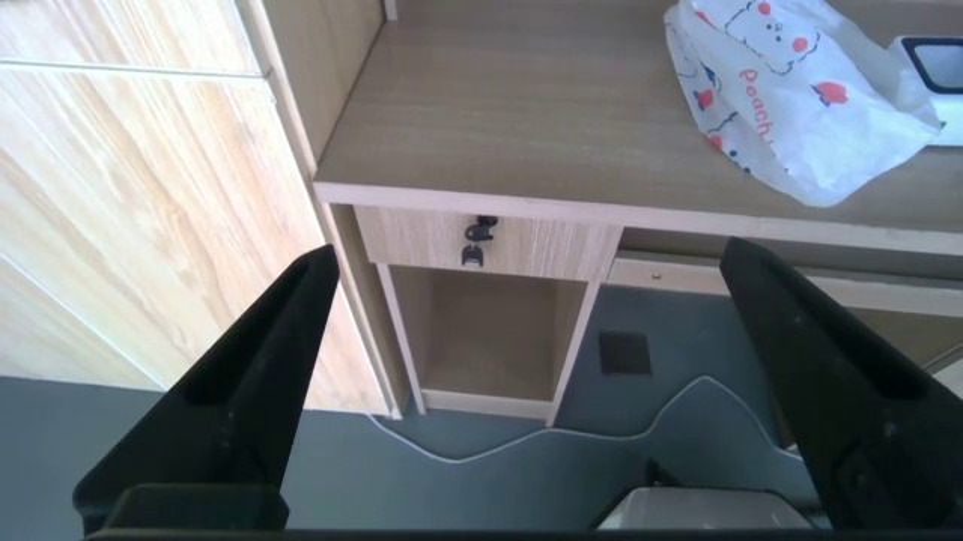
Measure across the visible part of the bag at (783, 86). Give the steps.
Actual size: about 19.6 cm
Endpoints: (706, 135), (865, 36)
Size in the image = sqrt((865 - 706)^2 + (135 - 36)^2) = 187 px
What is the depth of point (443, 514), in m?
0.99
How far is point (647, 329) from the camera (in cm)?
122.0
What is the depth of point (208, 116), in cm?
43.5
